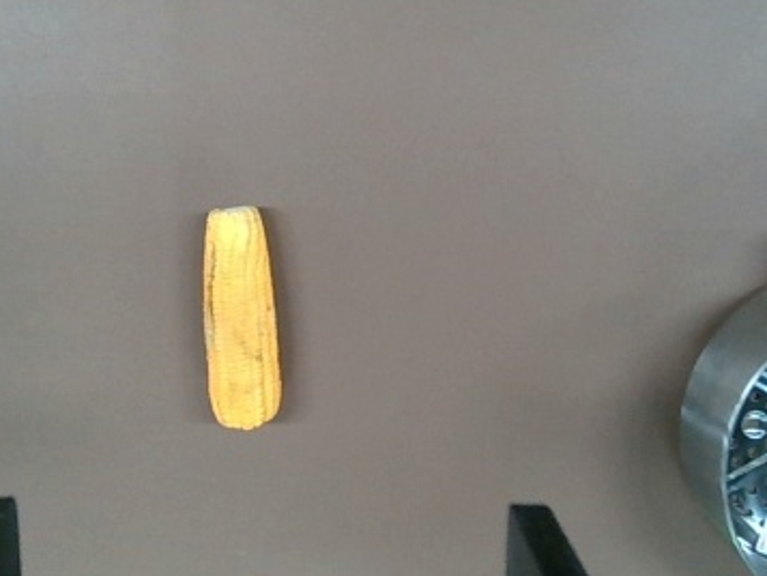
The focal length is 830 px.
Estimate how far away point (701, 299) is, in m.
0.589
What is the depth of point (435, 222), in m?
0.595
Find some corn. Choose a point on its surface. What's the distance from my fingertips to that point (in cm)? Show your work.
Where the fingertips would meet: at (270, 523), depth ≈ 16.4 cm
Corn: at (241, 312), depth ≈ 56.4 cm
Forward = object depth − fingertip depth = 56.4 − 16.4 = 40.0 cm
Right of the fingertips ≈ -4.6 cm
Down from the fingertips ≈ 0.3 cm
Total distance = √(forward² + right² + down²) = √(40.0² + (-4.6)² + 0.3²) = 40.3 cm
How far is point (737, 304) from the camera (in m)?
0.588
